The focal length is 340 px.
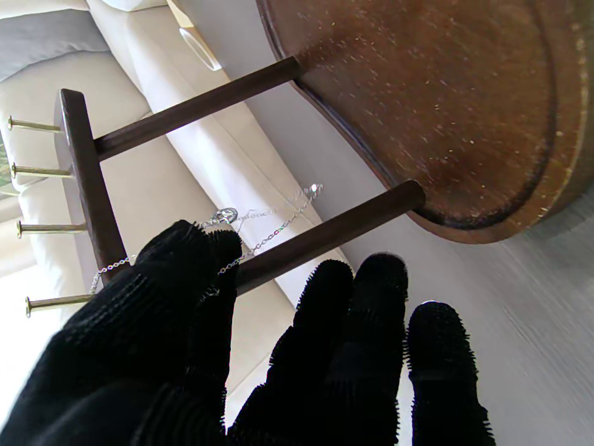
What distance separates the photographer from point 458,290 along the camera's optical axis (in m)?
0.201

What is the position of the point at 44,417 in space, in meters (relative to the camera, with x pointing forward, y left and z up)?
(0.049, 0.041, -0.031)

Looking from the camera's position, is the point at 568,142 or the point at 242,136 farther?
the point at 242,136

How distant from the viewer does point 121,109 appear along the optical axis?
0.498 m

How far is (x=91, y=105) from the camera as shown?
49.1cm

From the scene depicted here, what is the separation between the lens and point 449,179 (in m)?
0.149

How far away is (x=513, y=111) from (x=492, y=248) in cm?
7.0

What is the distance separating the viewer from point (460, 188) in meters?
0.147

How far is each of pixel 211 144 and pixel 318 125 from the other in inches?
8.09

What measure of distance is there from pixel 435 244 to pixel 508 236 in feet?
0.225

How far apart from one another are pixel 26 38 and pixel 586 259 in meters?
0.731

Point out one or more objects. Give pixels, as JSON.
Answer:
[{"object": "thin silver necklace", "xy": [271, 236]}]

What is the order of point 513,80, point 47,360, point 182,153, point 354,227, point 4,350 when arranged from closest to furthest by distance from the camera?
point 47,360 → point 513,80 → point 354,227 → point 4,350 → point 182,153

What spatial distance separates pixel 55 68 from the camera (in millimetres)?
505

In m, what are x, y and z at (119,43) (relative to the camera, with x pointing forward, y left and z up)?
(0.545, 0.299, 0.302)

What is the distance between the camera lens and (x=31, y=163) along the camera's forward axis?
414 mm

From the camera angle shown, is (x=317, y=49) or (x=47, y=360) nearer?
(x=47, y=360)

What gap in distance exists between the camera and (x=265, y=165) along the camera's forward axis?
0.426 meters
